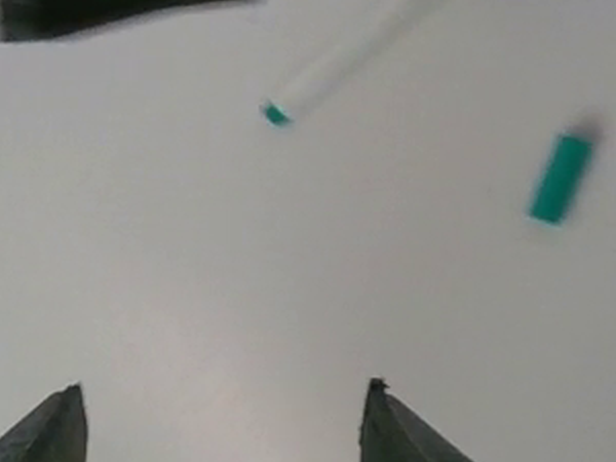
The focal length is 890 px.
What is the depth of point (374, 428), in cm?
14.3
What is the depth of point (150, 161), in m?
0.41
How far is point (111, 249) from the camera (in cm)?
41.5
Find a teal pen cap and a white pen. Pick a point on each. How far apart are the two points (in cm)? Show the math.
Teal pen cap: pixel (573, 150), depth ~ 30.4 cm
White pen: pixel (374, 31), depth ~ 35.1 cm
Offset across the image ~ 8.3 cm
Depth offset = 35.1 - 30.4 = 4.7 cm
Distance = sqrt(offset across the image**2 + depth offset**2) = sqrt(8.3**2 + 4.7**2) = 9.5 cm
